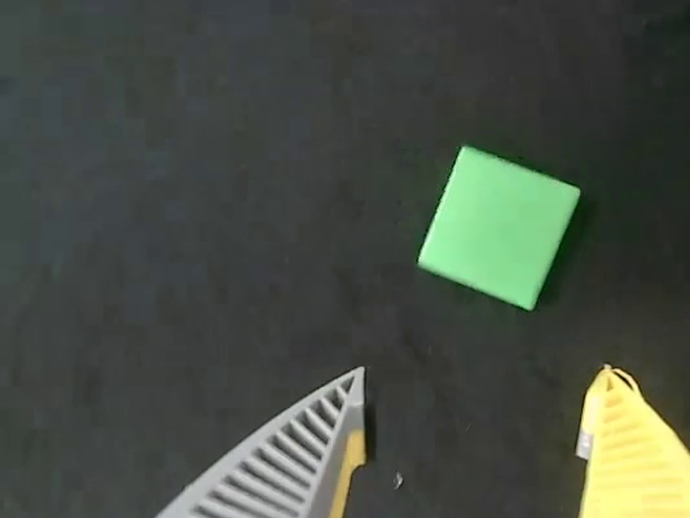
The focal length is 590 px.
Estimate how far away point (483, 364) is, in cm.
17.2
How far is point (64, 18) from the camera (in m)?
0.195
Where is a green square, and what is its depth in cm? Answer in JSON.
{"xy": [501, 227], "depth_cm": 16.0}
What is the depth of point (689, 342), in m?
0.160
